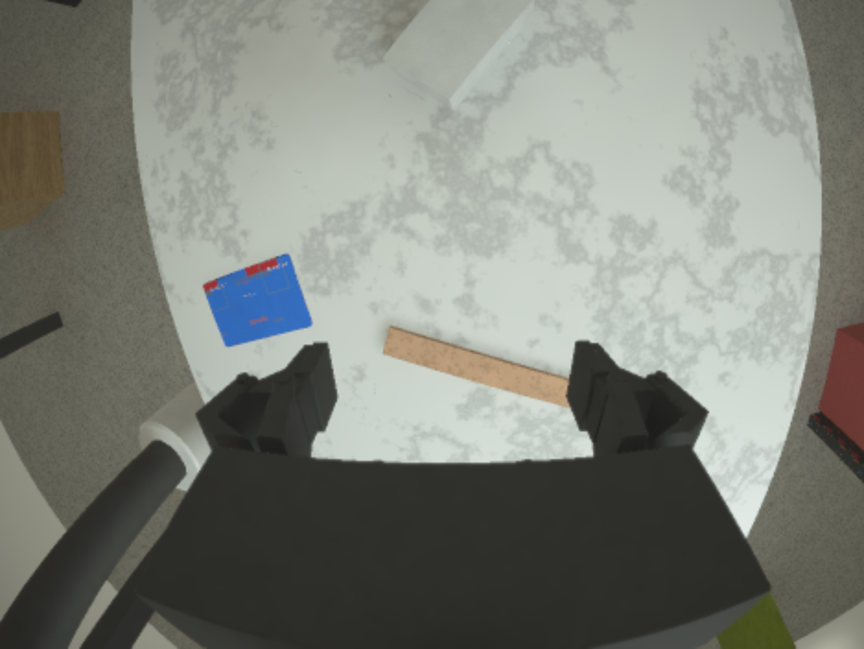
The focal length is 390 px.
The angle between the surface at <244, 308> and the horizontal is 0 deg.
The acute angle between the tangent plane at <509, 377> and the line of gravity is 90 deg.
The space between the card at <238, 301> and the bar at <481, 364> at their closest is 0.054 m.
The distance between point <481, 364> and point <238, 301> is 0.183 m.
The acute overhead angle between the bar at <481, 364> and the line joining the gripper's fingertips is 16 deg.
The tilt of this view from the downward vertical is 22 deg.
